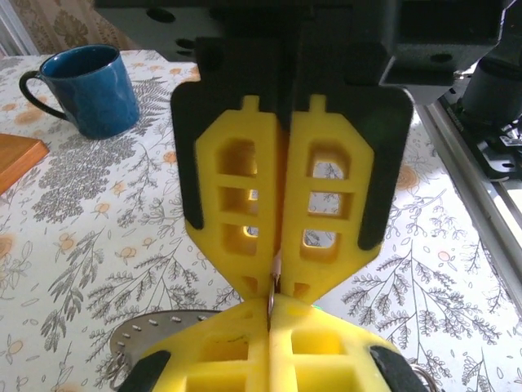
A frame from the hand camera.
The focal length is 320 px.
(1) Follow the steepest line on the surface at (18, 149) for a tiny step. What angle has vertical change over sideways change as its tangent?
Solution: roughly 2 deg
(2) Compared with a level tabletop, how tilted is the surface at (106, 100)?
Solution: roughly 83 deg
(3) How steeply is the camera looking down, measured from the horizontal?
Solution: roughly 47 deg
